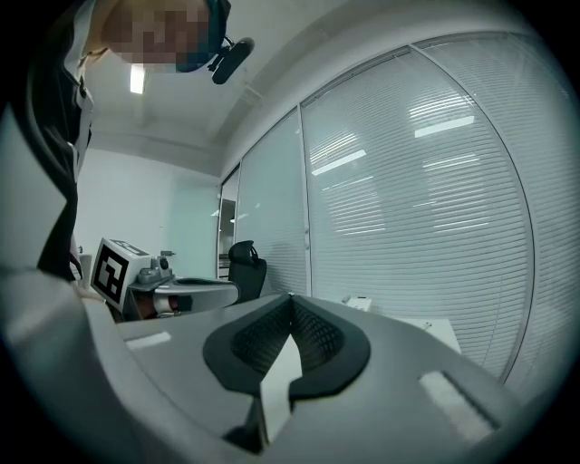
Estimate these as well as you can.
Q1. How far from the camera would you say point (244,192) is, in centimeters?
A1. It's about 151.6 cm away.

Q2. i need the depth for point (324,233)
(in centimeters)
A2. Somewhere near 74.0 cm.

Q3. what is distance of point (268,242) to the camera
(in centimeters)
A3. I'd estimate 108.4 cm.

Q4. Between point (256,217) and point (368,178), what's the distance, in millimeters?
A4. Approximately 966 mm.

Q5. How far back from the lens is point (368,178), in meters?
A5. Estimated at 0.596 m.

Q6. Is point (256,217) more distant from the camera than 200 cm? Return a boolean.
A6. false

